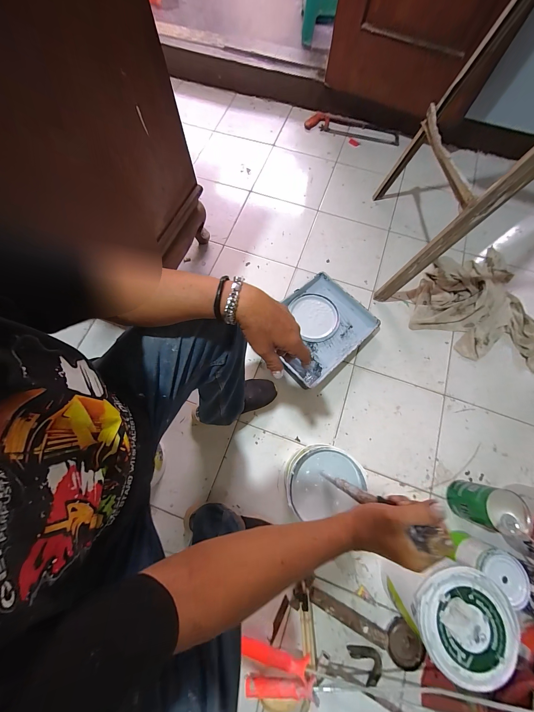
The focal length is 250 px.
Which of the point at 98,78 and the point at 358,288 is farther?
the point at 358,288

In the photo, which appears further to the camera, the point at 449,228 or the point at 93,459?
the point at 449,228

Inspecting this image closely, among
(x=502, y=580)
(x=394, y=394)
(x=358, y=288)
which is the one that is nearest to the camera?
(x=502, y=580)

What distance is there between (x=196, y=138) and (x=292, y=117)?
0.54 metres

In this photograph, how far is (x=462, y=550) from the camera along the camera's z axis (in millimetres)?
608

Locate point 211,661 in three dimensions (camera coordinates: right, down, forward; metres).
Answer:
(-0.068, 0.375, 0.305)

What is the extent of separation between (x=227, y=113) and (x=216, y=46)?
255 millimetres

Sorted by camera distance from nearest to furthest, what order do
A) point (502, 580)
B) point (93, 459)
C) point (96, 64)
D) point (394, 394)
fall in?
point (93, 459)
point (96, 64)
point (502, 580)
point (394, 394)

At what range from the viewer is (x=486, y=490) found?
2.080ft

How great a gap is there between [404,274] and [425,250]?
92 mm

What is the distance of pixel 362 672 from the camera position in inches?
23.55

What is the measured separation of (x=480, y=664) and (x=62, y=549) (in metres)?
0.74

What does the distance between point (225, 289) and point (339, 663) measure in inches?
35.98

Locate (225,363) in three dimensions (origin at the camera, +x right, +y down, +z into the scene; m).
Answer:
(-0.074, 0.013, 0.443)

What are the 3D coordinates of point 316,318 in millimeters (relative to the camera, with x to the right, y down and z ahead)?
(175, -131, 883)

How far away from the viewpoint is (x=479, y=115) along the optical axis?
47.23 inches

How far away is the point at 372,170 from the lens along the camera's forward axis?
1.20 m

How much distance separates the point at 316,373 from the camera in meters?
0.84

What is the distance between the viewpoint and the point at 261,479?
74.2cm

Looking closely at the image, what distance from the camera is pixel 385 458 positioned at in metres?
0.76

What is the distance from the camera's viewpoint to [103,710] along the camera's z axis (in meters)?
0.19

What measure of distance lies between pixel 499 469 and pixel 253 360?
822 mm

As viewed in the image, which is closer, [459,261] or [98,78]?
[98,78]
